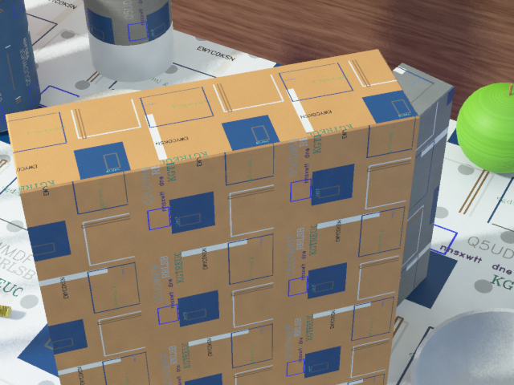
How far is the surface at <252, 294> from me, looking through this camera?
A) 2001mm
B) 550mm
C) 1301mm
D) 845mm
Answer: B
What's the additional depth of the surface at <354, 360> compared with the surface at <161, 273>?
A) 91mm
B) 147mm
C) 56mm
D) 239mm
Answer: A
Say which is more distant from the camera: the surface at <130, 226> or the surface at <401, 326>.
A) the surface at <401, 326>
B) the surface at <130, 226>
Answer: A
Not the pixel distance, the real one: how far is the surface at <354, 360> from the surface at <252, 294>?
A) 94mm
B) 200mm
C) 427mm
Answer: A
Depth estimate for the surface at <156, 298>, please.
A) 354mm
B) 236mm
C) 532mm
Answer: C
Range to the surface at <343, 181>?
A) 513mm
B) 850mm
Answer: A
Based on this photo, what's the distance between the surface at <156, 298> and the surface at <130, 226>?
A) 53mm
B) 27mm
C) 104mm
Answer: A
